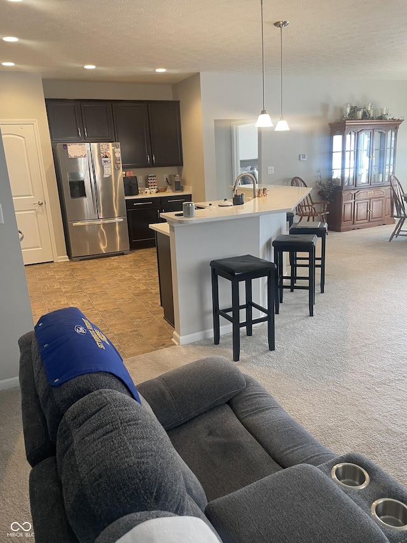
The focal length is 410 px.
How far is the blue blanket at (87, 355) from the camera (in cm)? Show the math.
Edge pixels: (40, 317), (140, 403)
Actual size ≈ 34.6 cm
Apparent size = √((140 - 40)² + (403 - 317)²) = 132 px
Depth = focal length × actual size / apparent size = 410 × 34.6 / 132 = 107.5 cm
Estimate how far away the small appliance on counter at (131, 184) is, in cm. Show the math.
Edge pixels: (131, 176), (131, 196)
Actual size ≈ 33.6 cm
Apparent size = 196 - 176 = 20 px
Depth = focal length × actual size / apparent size = 410 × 33.6 / 20 = 688.8 cm
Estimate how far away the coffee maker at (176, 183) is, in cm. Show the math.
Edge pixels: (176, 174), (177, 191)
Actual size ≈ 30.9 cm
Apparent size = √((177 - 176)² + (191 - 174)²) = 17 px
Depth = focal length × actual size / apparent size = 410 × 30.9 / 17 = 745.2 cm
